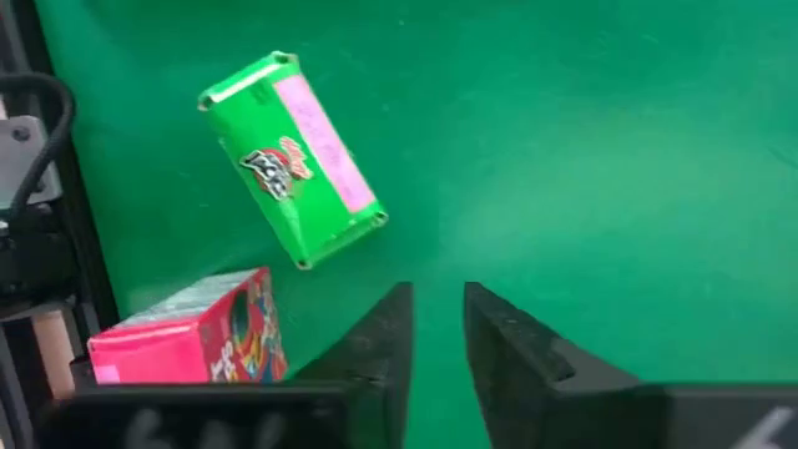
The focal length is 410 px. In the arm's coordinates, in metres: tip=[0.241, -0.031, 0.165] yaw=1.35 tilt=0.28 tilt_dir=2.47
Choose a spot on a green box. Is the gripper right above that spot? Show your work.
Green box: pixel (293, 156)
Where the gripper would land: (387, 232)
Error right in the picture: about -0.044 m
Error up in the picture: about 0.042 m
Picture right, in the arm's axes = (cos(yaw), sin(yaw)) = (cos(1.35), sin(1.35)) = (0.219, 0.976)
Picture up, in the arm's axes = (-sin(yaw), cos(yaw)) = (-0.976, 0.219)
Move = error right * picture right + error up * picture up = -0.044 * (0.219, 0.976) + 0.042 * (-0.976, 0.219) = (-0.051, -0.034) m
Target = tip + move = (0.241, -0.031) + (-0.051, -0.034) = (0.190, -0.065) m
Distance to move = sqrt((-0.051)^2 + (-0.034)^2) = 0.061 m
Lined up (within 0.02 m)? 0.061 >= 0.02, so no
